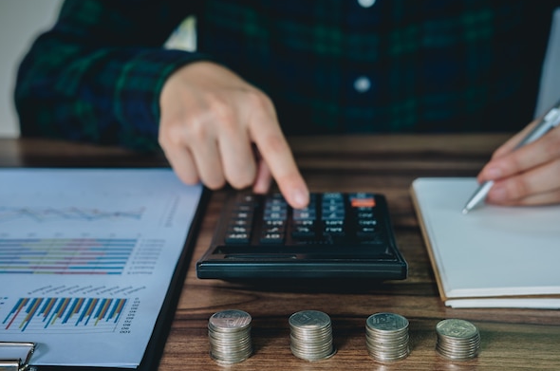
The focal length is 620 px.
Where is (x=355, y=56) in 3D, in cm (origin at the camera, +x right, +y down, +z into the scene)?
(12, -21, 100)

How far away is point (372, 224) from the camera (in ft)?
1.59

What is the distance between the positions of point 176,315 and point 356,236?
0.48 ft

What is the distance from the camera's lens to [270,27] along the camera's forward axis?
39.8 inches

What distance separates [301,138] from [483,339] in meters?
0.48

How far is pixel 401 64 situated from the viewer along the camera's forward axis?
3.29 ft

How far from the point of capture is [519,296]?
411mm

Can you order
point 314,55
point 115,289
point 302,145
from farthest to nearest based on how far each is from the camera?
point 314,55 > point 302,145 > point 115,289

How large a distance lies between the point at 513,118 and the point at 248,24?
49 cm

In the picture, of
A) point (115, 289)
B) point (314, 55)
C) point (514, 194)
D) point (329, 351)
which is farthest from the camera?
point (314, 55)

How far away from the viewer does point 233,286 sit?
444 millimetres

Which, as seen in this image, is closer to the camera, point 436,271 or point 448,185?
point 436,271

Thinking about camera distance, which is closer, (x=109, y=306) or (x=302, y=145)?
(x=109, y=306)

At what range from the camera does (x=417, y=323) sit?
39 centimetres

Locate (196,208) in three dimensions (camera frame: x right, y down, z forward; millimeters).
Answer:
(-77, 21, 574)

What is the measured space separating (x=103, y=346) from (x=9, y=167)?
1.38ft

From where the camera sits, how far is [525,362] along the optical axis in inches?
13.8

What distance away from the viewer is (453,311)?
41 centimetres

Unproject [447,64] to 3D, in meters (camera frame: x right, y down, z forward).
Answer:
(0.28, -0.20, 1.02)

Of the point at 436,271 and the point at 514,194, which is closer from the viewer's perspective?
the point at 436,271

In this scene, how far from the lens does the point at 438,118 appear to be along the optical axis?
1048mm

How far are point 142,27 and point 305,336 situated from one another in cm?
76

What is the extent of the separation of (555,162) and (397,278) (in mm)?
239
